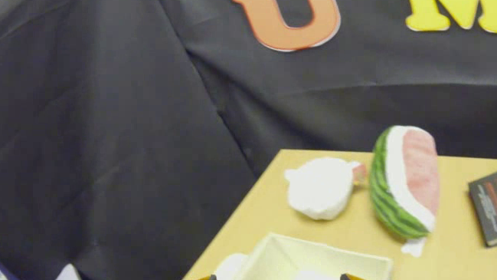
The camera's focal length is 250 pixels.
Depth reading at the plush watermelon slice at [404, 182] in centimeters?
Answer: About 36.7cm
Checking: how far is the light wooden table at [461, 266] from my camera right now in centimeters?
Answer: About 25.4cm
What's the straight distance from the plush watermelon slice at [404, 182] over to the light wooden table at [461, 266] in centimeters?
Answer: About 22.4cm
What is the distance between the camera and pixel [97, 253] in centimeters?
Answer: About 74.1cm
